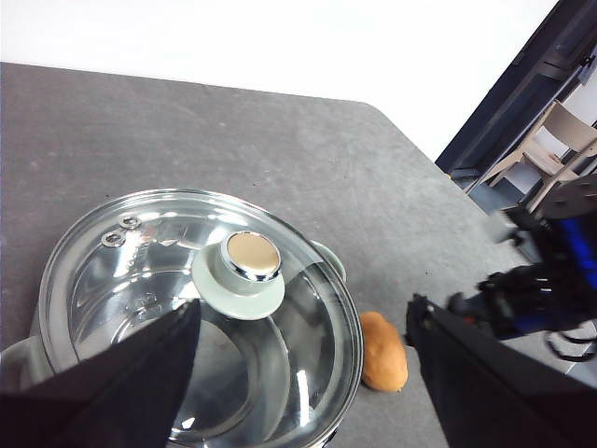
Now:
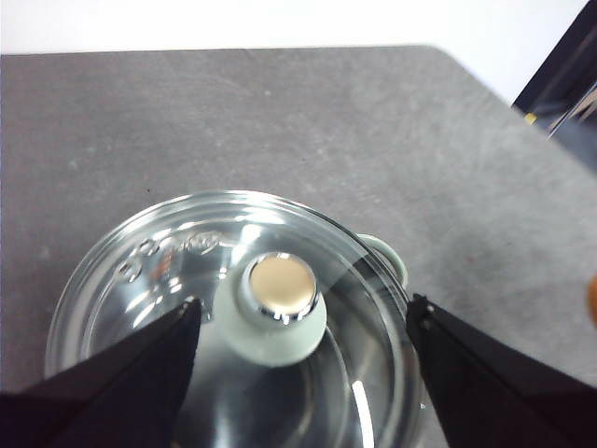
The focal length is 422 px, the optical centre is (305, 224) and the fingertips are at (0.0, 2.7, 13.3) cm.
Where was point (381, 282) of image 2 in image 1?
[331, 288]
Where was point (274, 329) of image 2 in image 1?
[241, 291]
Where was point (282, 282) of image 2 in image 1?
[253, 252]
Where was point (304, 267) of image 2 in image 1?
[271, 244]
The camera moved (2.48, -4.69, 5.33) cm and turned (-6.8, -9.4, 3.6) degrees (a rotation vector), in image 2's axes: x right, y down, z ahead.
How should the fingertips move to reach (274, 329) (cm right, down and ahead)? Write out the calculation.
Same point in image 1: (241, 291)
Lens distortion: small
With the camera's turn undone = (241, 291) rotated by (6.8, 9.4, -3.6) degrees = (314, 241)
Shift in y = 241 - 329 = -88 px
Pixels from centre = 241 - 224 = 17 px
Depth = (focal length × move down - pixels from centre × move ahead) / shift = (422 × (-4.69) - 17 × 5.33) / (-88) = (-1979.18 - 90.61) / (-88) = -2069.79 / (-88) = 23.5 cm
Right of the camera = (x - centre x) × depth / focal length = (274 - 305) × 23.5 / 422 = -1.7 cm
Down from the camera = (y - centre y) × depth / focal length = (329 - 224) × 23.5 / 422 = 5.8 cm
Offset = (right, down, depth) - fingertips = (-1.7, 5.8, 23.5) - (0.0, 2.7, 13.3) = (-1.7, 3.1, 10.2) cm
If I closed now, would that point be between the fingertips? no
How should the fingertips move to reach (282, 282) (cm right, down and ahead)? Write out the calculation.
Same point in image 1: (253, 252)
Lens distortion: small
With the camera's turn undone = (253, 252) rotated by (6.8, 9.4, -3.6) degrees = (323, 203)
Shift in y = 203 - 282 = -79 px
Pixels from centre = 203 - 224 = -21 px
Depth = (focal length × move down - pixels from centre × move ahead) / shift = (422 × (-4.69) - (-21) × 5.33) / (-79) = (-1979.18 - (-111.93)) / (-79) = -1867.25 / (-79) = 23.6 cm
Right of the camera = (x - centre x) × depth / focal length = (282 - 305) × 23.6 / 422 = -1.3 cm
Down from the camera = (y - centre y) × depth / focal length = (282 - 224) × 23.6 / 422 = 3.2 cm
Offset = (right, down, depth) - fingertips = (-1.3, 3.2, 23.6) - (0.0, 2.7, 13.3) = (-1.3, 0.5, 10.3) cm
If I closed now, would that point be between the fingertips? no
